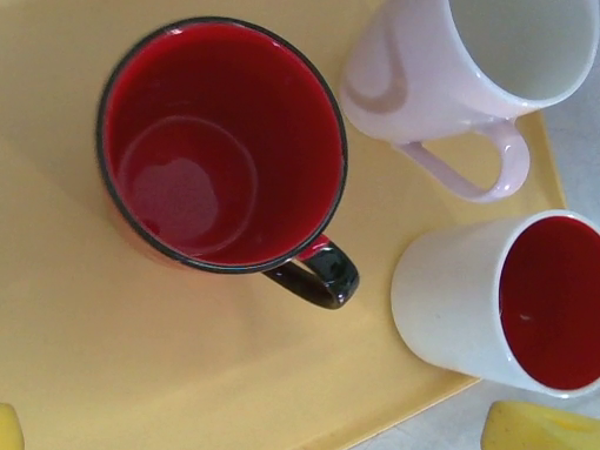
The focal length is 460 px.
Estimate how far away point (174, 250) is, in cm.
14.8
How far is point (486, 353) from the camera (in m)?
0.204
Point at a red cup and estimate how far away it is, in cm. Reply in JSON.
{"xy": [221, 133], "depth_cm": 23.1}
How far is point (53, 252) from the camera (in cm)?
21.5
